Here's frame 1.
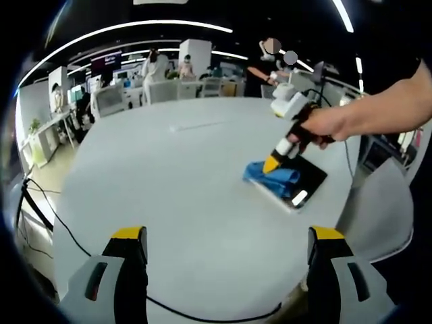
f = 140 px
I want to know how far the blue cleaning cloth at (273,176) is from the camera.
12.1 in
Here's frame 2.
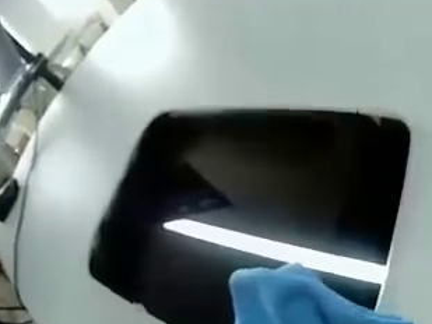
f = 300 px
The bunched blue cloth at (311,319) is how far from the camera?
3.8 in
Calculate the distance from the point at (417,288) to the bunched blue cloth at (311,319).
2.2 in
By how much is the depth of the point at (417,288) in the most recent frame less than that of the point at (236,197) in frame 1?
7.5 in
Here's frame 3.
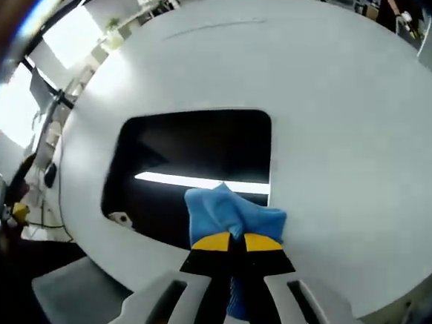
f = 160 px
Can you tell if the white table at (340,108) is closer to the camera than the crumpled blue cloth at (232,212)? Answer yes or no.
No
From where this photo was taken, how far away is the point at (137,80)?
11.2 in
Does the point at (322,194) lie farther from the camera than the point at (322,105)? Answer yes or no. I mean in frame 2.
No
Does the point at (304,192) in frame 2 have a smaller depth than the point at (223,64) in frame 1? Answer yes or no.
Yes
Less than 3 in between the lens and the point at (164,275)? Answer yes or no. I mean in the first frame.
No
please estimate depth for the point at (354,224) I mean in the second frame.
5.2 in
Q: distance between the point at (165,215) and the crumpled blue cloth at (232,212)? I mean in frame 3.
3.2 in
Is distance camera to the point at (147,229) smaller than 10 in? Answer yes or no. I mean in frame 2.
Yes
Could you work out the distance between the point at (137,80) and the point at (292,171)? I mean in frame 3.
13.8 in
